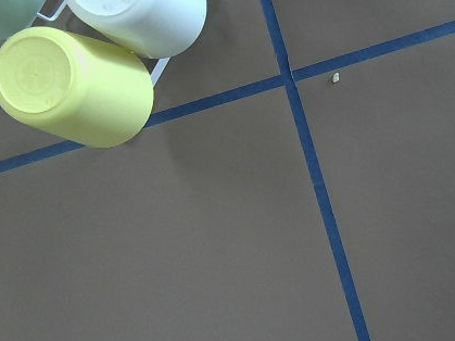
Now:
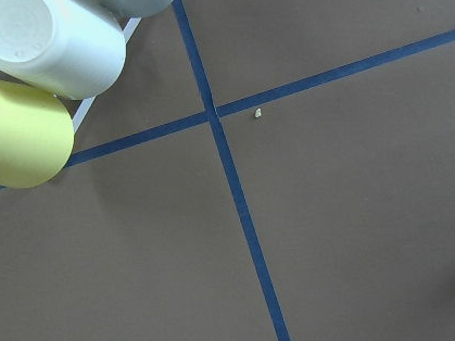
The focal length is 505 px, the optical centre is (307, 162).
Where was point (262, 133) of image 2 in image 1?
[339, 98]
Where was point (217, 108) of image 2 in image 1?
[293, 71]
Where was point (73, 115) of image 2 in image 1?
[150, 75]
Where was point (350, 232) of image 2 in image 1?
[429, 206]
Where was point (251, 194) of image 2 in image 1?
[326, 162]
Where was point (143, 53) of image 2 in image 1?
[219, 13]
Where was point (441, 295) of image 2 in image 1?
out of view
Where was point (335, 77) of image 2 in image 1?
[419, 41]
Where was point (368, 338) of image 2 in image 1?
[444, 316]
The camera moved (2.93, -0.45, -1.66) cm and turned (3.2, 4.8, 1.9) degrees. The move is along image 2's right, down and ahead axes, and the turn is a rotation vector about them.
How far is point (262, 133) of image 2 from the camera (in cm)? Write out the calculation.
In image 1: (339, 98)
Lens distortion: small
Without the rotation = (339, 98) rotated by (-3.2, -4.8, -1.9) degrees = (295, 126)
Parallax in x = 295 - 262 = 33 px
Pixels from centre = 295 - 307 = -12 px
Depth = (focal length * move right - pixels from centre * move ahead) / parallax = (505 * 2.93 - (-12) * (-1.66)) / 33 = (1479.65 - 19.92) / 33 = 1459.73 / 33 = 44.2 cm
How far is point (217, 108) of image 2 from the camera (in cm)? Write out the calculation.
In image 1: (293, 71)
Lens distortion: small
Without the rotation = (293, 71) rotated by (-3.2, -4.8, -1.9) degrees = (248, 101)
Parallax in x = 248 - 217 = 31 px
Pixels from centre = 248 - 307 = -59 px
Depth = (focal length * move right - pixels from centre * move ahead) / parallax = (505 * 2.93 - (-59) * (-1.66)) / 31 = (1479.65 - 97.94) / 31 = 1381.71 / 31 = 44.6 cm
